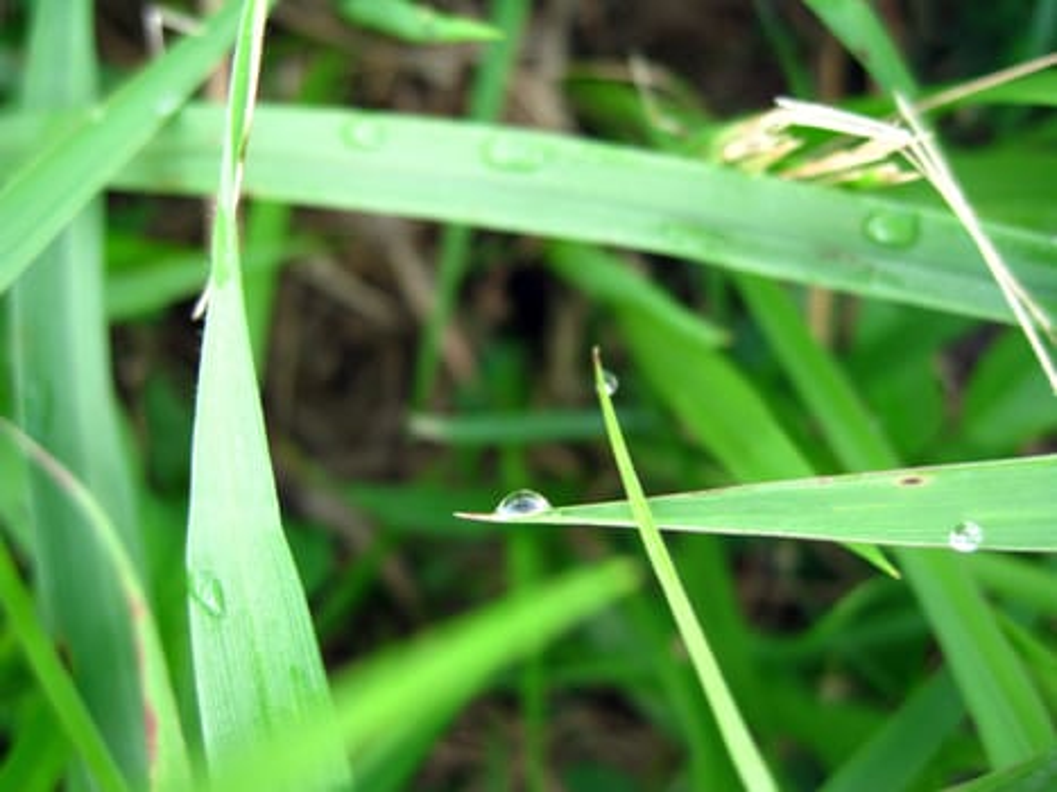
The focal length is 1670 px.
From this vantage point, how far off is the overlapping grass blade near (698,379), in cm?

11.5 centimetres

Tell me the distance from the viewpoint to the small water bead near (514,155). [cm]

10.2 centimetres

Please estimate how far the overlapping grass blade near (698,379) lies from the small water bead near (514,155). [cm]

2.2 centimetres

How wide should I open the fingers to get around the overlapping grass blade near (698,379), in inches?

0.2 inches

